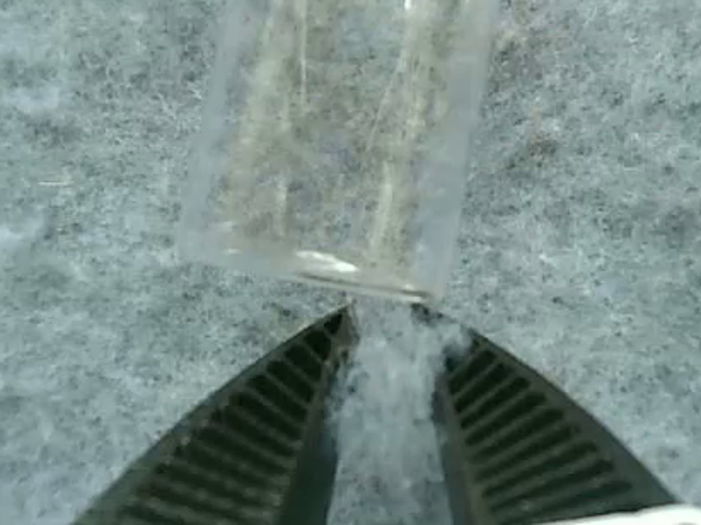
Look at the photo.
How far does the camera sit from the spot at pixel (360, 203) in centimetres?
13.1

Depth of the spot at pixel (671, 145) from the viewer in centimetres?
12.9

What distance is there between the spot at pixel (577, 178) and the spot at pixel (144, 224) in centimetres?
7.7

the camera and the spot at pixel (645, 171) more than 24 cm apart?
no

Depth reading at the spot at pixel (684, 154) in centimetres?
12.8

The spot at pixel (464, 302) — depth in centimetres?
13.1

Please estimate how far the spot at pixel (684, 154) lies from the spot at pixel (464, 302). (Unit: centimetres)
4.6

